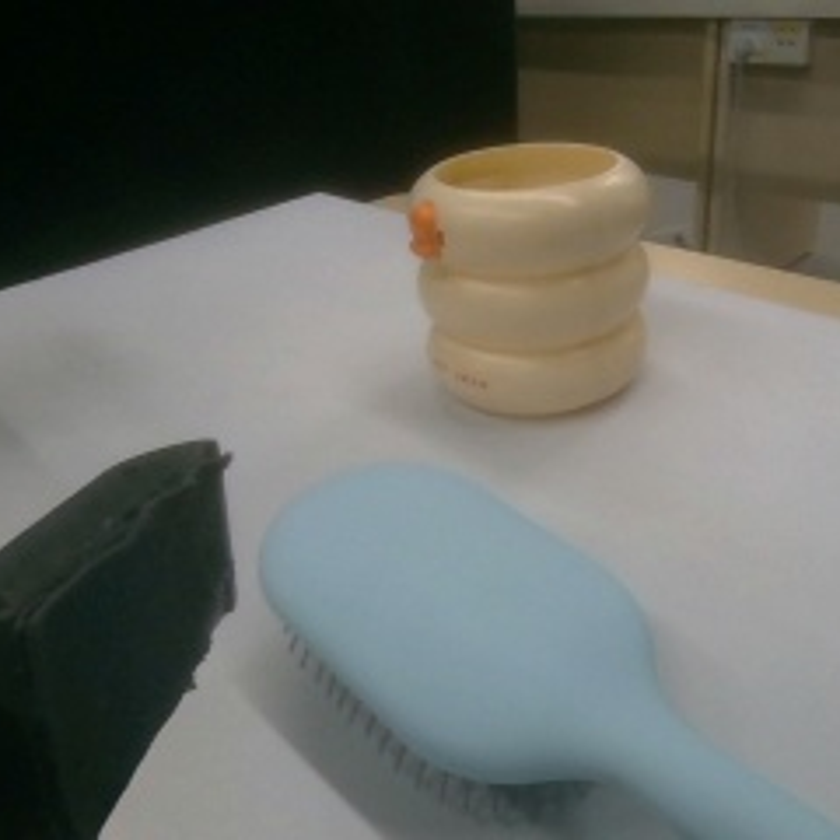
width across the cup:
9.5 cm
estimated depth of the cup:
30.2 cm
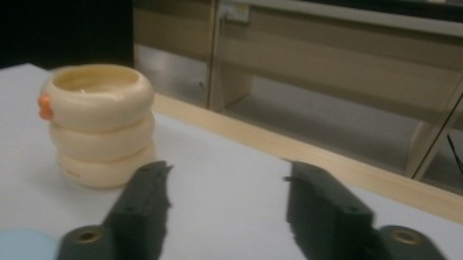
width across the holder:
9.6 cm
estimated depth of the holder:
25.7 cm
